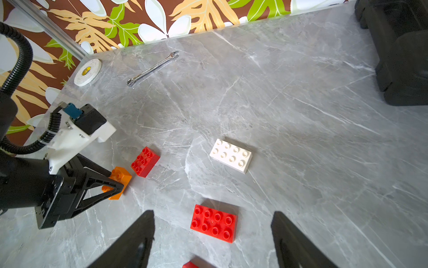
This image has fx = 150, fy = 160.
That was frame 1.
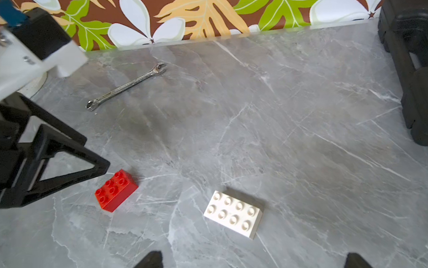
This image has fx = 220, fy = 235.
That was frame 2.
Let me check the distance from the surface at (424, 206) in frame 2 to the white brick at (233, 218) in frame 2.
~21.2 cm

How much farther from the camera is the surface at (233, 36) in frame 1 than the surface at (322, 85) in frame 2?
6.4 cm

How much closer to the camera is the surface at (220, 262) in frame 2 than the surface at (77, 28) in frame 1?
32.8 cm

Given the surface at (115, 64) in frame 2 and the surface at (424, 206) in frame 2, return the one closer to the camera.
The surface at (424, 206) in frame 2

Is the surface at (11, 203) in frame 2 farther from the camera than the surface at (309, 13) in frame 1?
No

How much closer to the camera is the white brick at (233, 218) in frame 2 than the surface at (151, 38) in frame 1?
29.5 cm

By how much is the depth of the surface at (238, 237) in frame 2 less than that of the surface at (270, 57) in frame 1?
6.3 cm

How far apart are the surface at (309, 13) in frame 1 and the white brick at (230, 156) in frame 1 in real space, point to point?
~36.7 cm

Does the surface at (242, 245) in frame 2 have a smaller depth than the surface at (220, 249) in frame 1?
No

